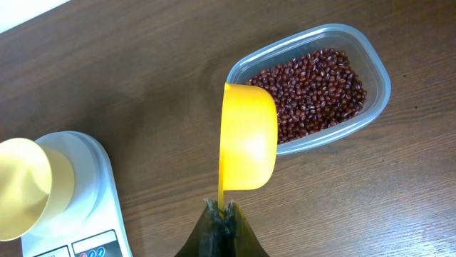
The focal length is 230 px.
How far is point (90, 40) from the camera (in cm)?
40.9
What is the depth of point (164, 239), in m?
0.312
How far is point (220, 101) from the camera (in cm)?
33.7
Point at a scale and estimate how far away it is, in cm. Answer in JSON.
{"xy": [83, 234], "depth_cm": 31.1}
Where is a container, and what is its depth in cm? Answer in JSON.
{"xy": [339, 36], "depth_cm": 25.2}
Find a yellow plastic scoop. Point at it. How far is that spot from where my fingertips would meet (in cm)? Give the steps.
Where the fingertips would meet: at (225, 213), depth ≈ 9.5 cm
Yellow plastic scoop: at (249, 113), depth ≈ 10.3 cm
Forward = object depth - fingertip depth = 10.3 - 9.5 = 0.8 cm
Right of the fingertips ≈ 1.1 cm
Down from the fingertips ≈ -4.1 cm
Straight-line distance = sqrt(forward^2 + right^2 + down^2) = sqrt(0.8^2 + 1.1^2 + (-4.1)^2) = 4.3 cm
